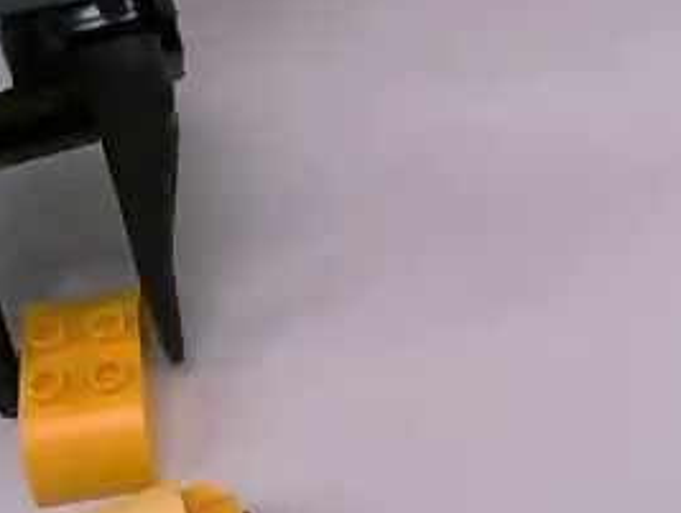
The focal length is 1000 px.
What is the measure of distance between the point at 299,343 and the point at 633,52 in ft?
0.58

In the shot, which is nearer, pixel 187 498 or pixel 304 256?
pixel 187 498

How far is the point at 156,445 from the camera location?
0.910 ft

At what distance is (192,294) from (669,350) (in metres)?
0.14

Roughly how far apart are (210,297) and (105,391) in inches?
2.12

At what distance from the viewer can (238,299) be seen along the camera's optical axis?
30.7 cm

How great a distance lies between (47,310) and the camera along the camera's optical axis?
283 millimetres

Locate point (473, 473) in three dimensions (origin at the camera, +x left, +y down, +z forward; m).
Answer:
(-0.036, 0.059, 0.269)

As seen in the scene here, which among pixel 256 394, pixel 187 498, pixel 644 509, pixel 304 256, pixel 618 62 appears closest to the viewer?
pixel 187 498

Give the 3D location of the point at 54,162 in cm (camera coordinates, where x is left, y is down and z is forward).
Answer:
(9.5, -3.1, 34.5)

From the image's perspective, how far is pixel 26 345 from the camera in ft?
0.91

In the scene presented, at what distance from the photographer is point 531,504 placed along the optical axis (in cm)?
26.2

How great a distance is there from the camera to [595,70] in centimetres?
36.7

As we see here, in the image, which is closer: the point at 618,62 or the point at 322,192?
the point at 322,192

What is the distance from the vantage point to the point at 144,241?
0.882 ft

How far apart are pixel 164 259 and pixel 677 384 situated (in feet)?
0.49

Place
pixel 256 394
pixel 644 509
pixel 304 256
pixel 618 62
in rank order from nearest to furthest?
pixel 644 509 < pixel 256 394 < pixel 304 256 < pixel 618 62

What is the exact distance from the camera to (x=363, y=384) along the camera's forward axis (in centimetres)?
28.7

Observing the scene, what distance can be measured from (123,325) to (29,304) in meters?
0.05

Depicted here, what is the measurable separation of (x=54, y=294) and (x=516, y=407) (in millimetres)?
143

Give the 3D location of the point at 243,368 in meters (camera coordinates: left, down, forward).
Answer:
(0.028, 0.033, 0.292)

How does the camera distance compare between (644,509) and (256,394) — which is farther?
(256,394)

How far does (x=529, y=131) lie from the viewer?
0.35 m
